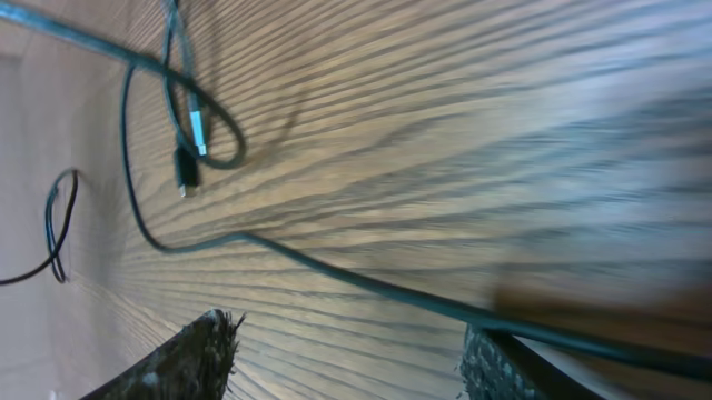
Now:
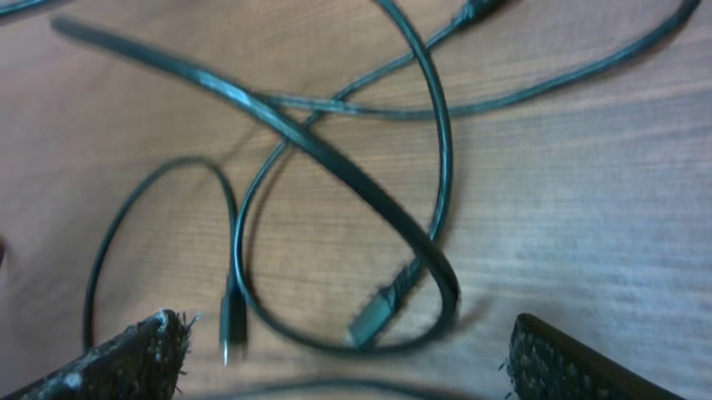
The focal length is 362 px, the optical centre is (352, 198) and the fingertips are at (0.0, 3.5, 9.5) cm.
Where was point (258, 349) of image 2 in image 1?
[207, 184]
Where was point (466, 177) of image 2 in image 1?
out of view
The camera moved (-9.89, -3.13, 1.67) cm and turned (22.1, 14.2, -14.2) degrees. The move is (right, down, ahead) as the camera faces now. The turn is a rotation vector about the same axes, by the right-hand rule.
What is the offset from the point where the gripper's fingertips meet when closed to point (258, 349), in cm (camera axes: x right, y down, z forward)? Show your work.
Same point in image 1: (207, 184)
Lens distortion: small
Without the rotation = (207, 184) rotated by (-22.1, -14.2, 14.2) degrees = (70, 280)
Parallax in x = 70 - 258 = -188 px
Pixels from centre = 70 - 352 = -282 px
Depth = (focal length * move right - pixels from centre * move ahead) / parallax = (362 * (-9.89) - (-282) * 1.67) / (-188) = (-3580.18 - (-470.94)) / (-188) = -3109.24 / (-188) = 16.5 cm
Right of the camera = (x - centre x) * depth / focal length = (258 - 352) * 16.5 / 362 = -4.3 cm
Down from the camera = (y - centre y) * depth / focal length = (349 - 198) * 16.5 / 362 = 6.9 cm
From the fingertips = (right, down, depth) - fingertips = (-4.3, 6.9, 16.5) - (0.0, 3.5, 9.5) = (-4.3, 3.4, 7.0) cm
Between the fingers? no
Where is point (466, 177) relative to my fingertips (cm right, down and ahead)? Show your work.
Same point in image 1: out of view, so can't triangulate
Depth ≈ 15.0 cm
Right of the camera = (x - centre x) * depth / focal length = (466 - 352) * 15.0 / 362 = 4.7 cm
Down from the camera = (y - centre y) * depth / focal length = (177 - 198) * 15.0 / 362 = -0.9 cm
From the fingertips = (right, down, depth) - fingertips = (4.7, -0.9, 15.0) - (0.0, 3.5, 9.5) = (4.7, -4.4, 5.5) cm
Between the fingers? no
